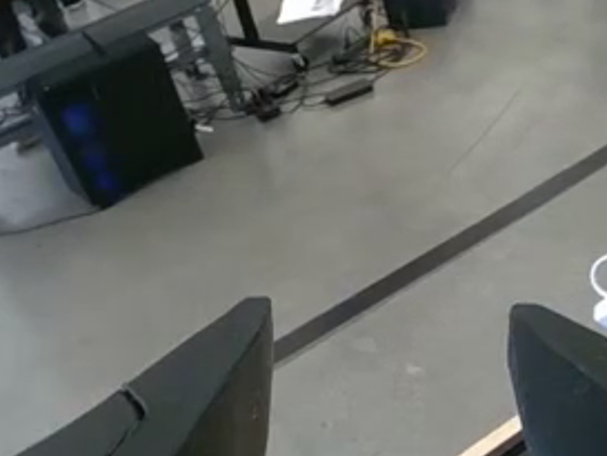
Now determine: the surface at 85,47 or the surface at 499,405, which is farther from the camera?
The surface at 85,47
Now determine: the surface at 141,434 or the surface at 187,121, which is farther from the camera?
The surface at 187,121
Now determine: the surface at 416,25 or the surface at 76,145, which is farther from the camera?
The surface at 416,25
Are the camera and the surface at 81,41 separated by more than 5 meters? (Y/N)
N
